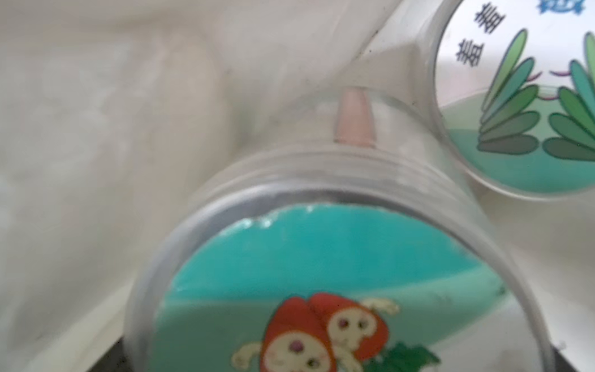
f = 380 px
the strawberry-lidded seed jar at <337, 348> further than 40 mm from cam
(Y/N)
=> Y.
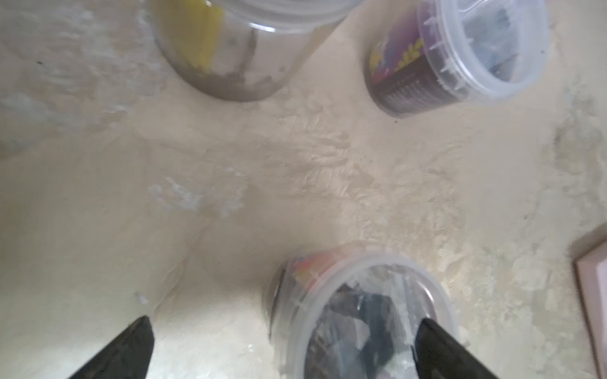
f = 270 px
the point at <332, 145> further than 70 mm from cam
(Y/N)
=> Y.
